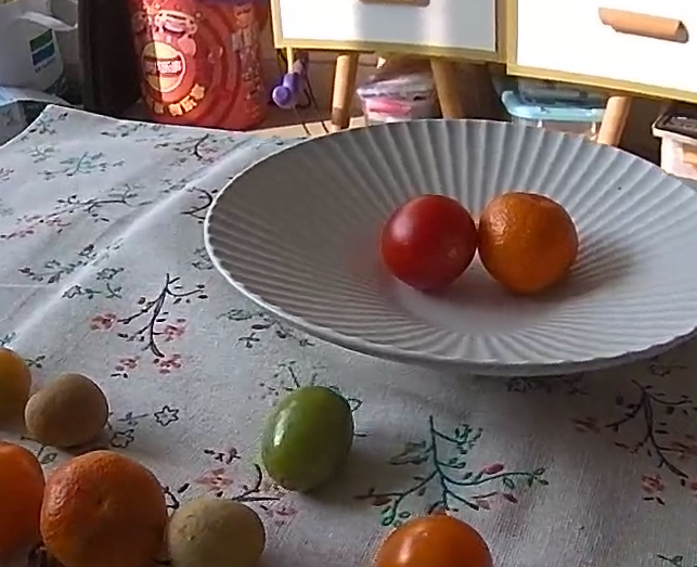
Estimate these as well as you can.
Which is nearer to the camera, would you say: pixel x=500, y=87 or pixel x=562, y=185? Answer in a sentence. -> Comparing how far pixel x=500, y=87 and pixel x=562, y=185 are from the camera, the nearer is pixel x=562, y=185.
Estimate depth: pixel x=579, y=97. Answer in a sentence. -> The distance from the camera to pixel x=579, y=97 is 1.213 m.
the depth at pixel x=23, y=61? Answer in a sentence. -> The estimated depth of pixel x=23, y=61 from the camera is 1.545 m.
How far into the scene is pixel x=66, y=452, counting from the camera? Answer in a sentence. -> Along the camera's viewing axis, pixel x=66, y=452 is 0.255 m out.
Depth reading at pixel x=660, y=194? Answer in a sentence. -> From where the picture was taken, pixel x=660, y=194 is about 0.336 m away.
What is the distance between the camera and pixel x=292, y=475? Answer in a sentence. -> The distance from the camera to pixel x=292, y=475 is 0.231 m.
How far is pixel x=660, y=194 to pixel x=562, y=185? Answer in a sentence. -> Taking depth into account, pixel x=660, y=194 and pixel x=562, y=185 are 0.048 m apart.
